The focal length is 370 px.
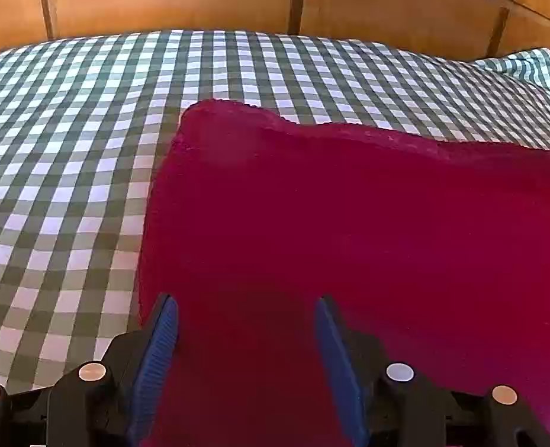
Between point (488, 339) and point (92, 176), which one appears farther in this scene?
point (92, 176)

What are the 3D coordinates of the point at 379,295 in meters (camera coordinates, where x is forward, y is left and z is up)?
(0.171, -0.051, -0.035)

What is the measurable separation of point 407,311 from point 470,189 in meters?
0.113

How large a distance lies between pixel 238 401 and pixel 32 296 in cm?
12.7

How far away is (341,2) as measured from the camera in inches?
18.99

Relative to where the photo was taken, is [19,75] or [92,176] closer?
[92,176]

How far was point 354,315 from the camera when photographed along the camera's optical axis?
161mm

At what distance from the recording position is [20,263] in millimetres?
177

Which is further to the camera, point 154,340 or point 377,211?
point 377,211

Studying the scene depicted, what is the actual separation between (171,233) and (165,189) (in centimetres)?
3.0

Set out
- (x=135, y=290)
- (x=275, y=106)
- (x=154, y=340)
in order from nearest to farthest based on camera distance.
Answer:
1. (x=154, y=340)
2. (x=135, y=290)
3. (x=275, y=106)

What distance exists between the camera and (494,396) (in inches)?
2.63

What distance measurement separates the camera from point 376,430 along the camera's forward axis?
65 millimetres

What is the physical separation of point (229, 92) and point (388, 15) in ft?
1.179

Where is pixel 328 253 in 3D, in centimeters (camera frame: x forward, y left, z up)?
(18.2, -2.7, -1.5)

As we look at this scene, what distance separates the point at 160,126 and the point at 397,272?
209 mm

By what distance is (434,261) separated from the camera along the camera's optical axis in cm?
18.8

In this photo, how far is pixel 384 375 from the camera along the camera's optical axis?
7.7 cm

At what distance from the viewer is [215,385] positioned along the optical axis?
5.11 inches

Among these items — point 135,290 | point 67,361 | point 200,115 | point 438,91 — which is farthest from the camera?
point 438,91

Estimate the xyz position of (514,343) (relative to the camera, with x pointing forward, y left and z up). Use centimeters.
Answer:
(16.1, -13.2, -6.5)

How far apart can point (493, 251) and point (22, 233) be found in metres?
0.295

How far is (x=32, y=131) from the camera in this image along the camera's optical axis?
0.265 m
